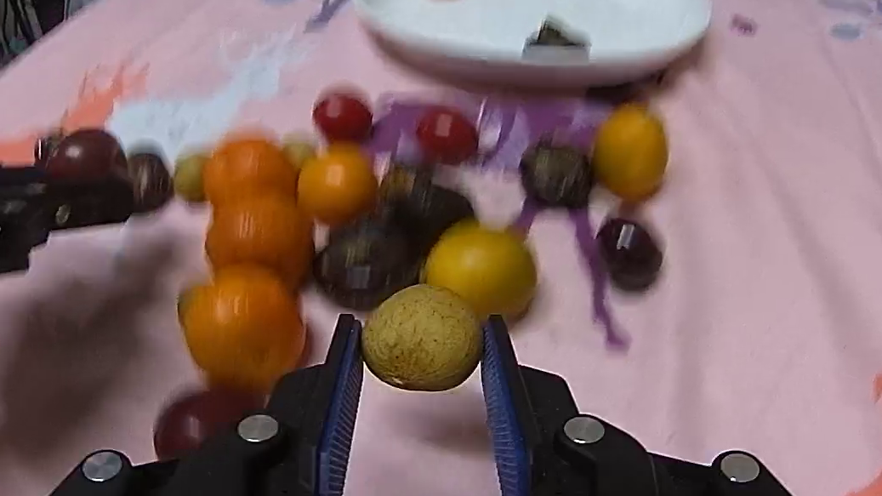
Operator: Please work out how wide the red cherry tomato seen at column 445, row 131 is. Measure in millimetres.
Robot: 29 mm
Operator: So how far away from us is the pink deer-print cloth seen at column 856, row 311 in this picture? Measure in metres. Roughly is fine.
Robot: 0.16 m
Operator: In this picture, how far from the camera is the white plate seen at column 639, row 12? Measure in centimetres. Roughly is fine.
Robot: 36 cm
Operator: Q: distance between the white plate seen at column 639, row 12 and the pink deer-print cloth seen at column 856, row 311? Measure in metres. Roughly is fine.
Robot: 0.27 m
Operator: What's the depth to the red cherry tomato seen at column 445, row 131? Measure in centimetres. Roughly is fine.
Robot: 25 cm
